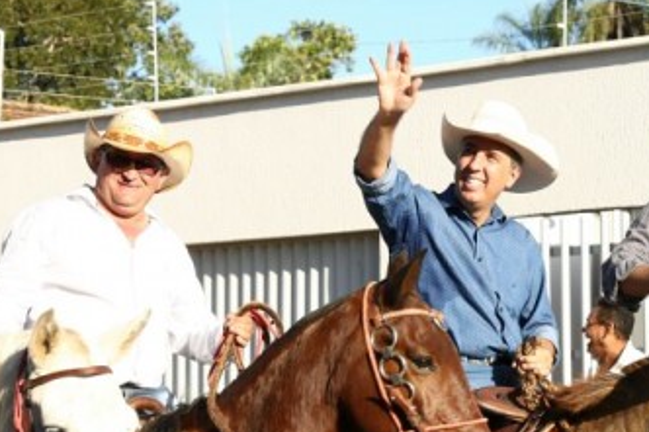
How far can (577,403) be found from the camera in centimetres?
677

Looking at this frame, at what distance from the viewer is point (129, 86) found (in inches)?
2508

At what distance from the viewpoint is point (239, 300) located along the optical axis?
16685 millimetres

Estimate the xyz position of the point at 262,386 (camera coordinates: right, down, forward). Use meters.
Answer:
(-0.20, 0.56, 6.30)

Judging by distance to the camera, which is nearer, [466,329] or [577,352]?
[466,329]

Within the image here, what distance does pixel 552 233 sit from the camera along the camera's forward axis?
46.7 ft

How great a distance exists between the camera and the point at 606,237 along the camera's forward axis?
45.8 feet

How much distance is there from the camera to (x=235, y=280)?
16.8m

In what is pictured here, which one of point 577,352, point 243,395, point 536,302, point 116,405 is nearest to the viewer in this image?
point 116,405

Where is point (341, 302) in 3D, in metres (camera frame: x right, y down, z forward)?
(0.05, 0.28, 6.28)

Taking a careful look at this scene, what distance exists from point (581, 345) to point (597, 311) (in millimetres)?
5050

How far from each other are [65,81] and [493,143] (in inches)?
2263

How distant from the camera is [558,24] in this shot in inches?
2035

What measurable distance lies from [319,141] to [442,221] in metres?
9.05

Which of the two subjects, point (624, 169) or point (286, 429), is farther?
point (624, 169)

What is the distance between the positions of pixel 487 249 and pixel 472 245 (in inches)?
3.2

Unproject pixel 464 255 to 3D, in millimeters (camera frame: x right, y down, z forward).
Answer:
(520, 145, 7144)

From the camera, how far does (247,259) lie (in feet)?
54.8

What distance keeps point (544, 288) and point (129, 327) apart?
2.39 meters

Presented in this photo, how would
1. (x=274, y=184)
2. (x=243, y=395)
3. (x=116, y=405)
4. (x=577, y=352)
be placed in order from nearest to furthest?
(x=116, y=405)
(x=243, y=395)
(x=577, y=352)
(x=274, y=184)

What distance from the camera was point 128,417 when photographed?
540 centimetres

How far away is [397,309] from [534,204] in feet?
27.8

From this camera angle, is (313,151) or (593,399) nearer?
(593,399)
